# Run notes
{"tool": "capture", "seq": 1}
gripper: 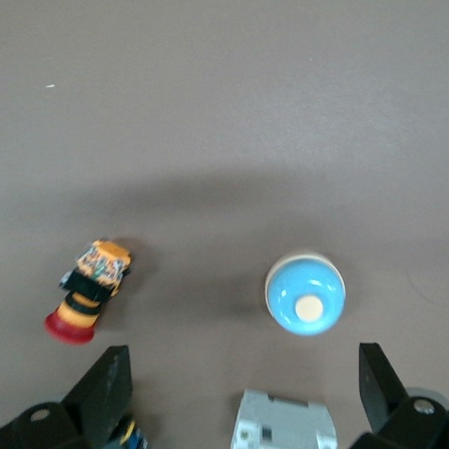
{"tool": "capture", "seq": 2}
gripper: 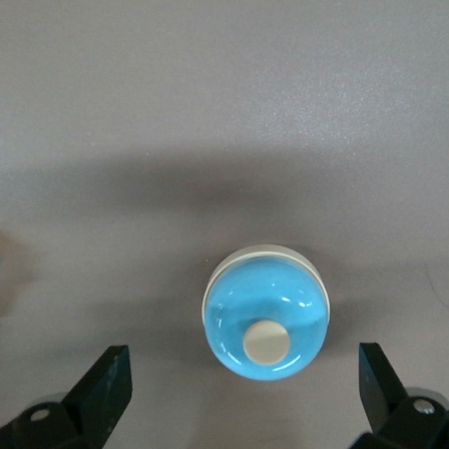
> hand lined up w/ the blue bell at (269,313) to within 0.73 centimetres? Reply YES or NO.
NO
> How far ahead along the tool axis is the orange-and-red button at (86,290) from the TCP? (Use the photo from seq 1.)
about 12.8 centimetres
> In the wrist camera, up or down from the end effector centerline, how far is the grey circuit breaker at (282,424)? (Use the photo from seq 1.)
down by 12.1 centimetres
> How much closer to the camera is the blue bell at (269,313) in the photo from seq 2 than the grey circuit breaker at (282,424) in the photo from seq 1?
12.8 centimetres
